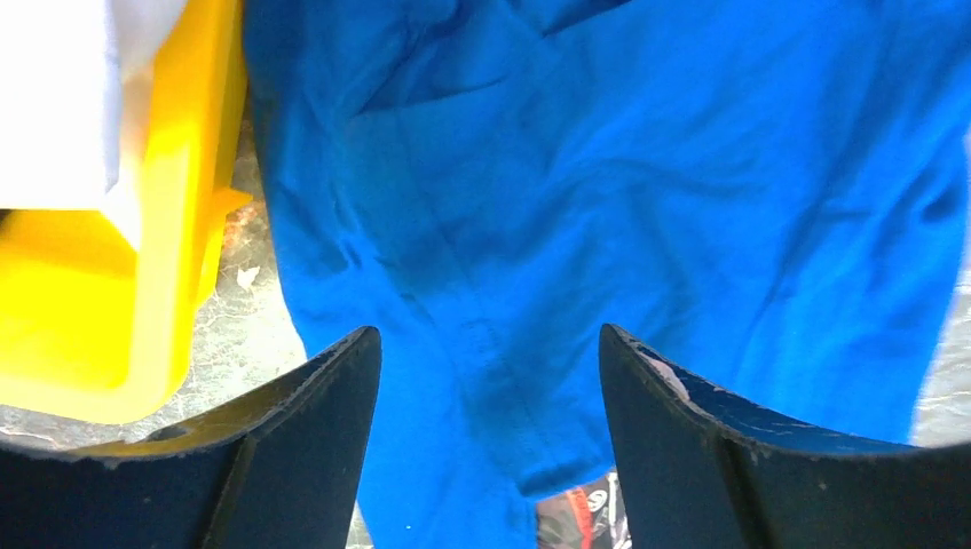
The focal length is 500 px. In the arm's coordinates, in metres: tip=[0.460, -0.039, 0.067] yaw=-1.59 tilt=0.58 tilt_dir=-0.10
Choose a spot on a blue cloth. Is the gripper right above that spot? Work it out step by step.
Blue cloth: at (558, 166)
Spot straight below the gripper: (481, 292)
Offset right in the image ~ 0.026 m
Offset up in the image ~ 0.048 m
Image right, in the arm's axes = (cos(yaw), sin(yaw)) = (cos(-1.59), sin(-1.59)) = (-0.019, -1.000)
Image up, in the arm's axes = (-sin(yaw), cos(yaw)) = (1.000, -0.019)
Move = offset right * image right + offset up * image up = 0.026 * (-0.019, -1.000) + 0.048 * (1.000, -0.019) = (0.048, -0.027) m
New position = tip + move = (0.460, -0.039) + (0.048, -0.027) = (0.508, -0.066) m
Length of the move = sqrt(0.048**2 + (-0.027)**2) = 0.055 m
Lined up (within 0.02 m)? 0.055 >= 0.02, so no
